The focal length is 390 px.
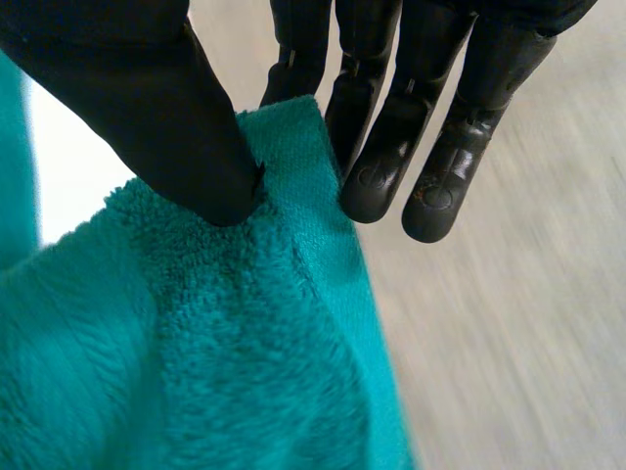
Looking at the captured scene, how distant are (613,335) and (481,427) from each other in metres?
0.201

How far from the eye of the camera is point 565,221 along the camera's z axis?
50.9cm

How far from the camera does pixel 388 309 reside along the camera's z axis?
562 mm

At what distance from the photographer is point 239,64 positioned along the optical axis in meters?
0.708

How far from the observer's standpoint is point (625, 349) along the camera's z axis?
46.9 cm

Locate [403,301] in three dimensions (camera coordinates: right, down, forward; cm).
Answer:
(13.6, 10.0, 55.7)

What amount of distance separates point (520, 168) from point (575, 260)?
5.56 inches

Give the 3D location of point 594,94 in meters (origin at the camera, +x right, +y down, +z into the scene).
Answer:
(0.389, -0.188, 0.522)

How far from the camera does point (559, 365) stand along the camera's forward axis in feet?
1.598

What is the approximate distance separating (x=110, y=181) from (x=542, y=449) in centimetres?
58.5

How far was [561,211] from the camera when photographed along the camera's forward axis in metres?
0.512

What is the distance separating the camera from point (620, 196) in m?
0.495

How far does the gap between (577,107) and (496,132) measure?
0.107m

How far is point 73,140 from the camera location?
32.6 cm

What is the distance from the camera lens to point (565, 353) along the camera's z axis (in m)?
0.487

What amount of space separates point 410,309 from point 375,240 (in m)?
0.113

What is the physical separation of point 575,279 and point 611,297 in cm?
4.4

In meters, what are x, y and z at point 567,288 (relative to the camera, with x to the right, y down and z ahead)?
(0.336, 0.074, 0.497)
